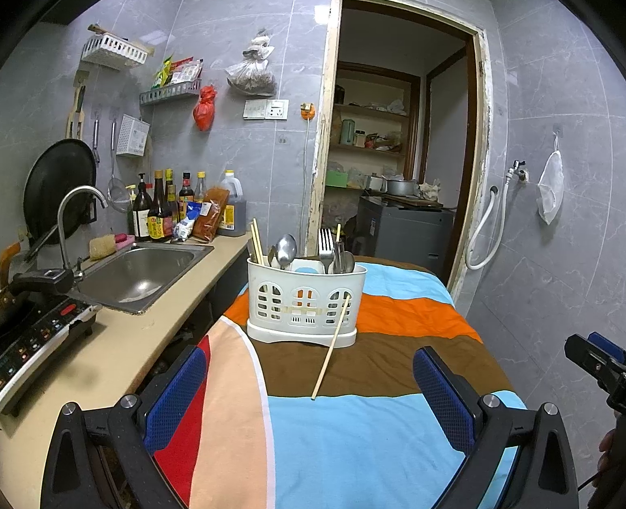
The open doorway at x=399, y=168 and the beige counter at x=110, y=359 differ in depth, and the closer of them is the beige counter.
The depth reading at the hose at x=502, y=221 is 82 cm.
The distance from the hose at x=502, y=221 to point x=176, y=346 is 118 cm.
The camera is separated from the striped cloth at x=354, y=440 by 22 cm.
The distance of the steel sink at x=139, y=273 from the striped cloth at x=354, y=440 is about 87 cm.
